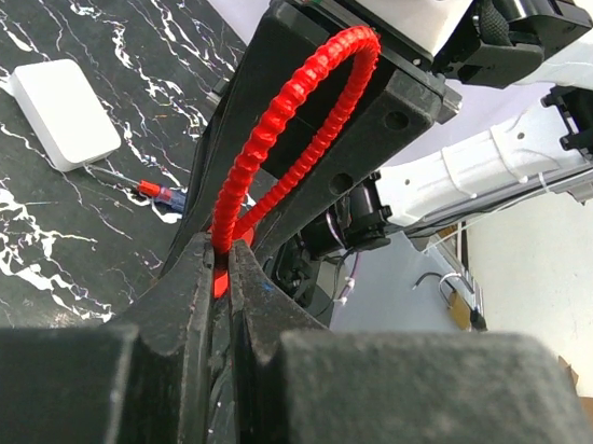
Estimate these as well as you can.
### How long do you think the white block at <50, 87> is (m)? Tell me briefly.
About 0.106m.

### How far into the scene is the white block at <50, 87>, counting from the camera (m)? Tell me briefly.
Depth: 0.441m.

